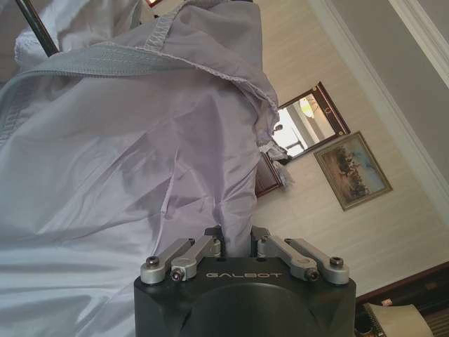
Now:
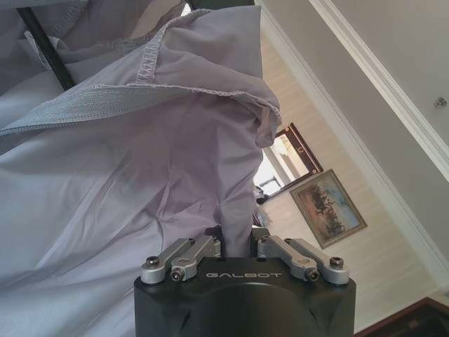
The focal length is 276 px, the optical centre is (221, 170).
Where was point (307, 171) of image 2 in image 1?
[333, 133]
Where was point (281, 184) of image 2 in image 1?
[305, 146]
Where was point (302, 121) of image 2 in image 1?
[331, 80]
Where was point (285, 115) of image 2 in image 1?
[313, 75]
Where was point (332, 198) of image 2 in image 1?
[357, 161]
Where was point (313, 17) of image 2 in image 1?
out of view
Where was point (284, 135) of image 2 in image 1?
[311, 95]
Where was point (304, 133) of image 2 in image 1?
[333, 92]
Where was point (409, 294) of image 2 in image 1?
[430, 258]
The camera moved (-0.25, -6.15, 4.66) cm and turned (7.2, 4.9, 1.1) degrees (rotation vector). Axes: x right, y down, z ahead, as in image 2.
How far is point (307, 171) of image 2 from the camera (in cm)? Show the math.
Match in image 1: (333, 133)
Lens distortion: small
Corrected for the turn = (333, 133) rotated by (-7.2, -4.9, -1.1) degrees = (305, 167)
Parallax in y = 167 − 171 = -4 px, too small to triangulate
Depth by eye ≈ 353.9 cm
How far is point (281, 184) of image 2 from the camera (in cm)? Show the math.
Match in image 1: (305, 146)
Lens distortion: small
Corrected for the turn = (305, 146) rotated by (-7.2, -4.9, -1.1) degrees = (279, 180)
Parallax in y = 180 − 184 = -4 px, too small to triangulate
Depth by eye ≈ 355.6 cm
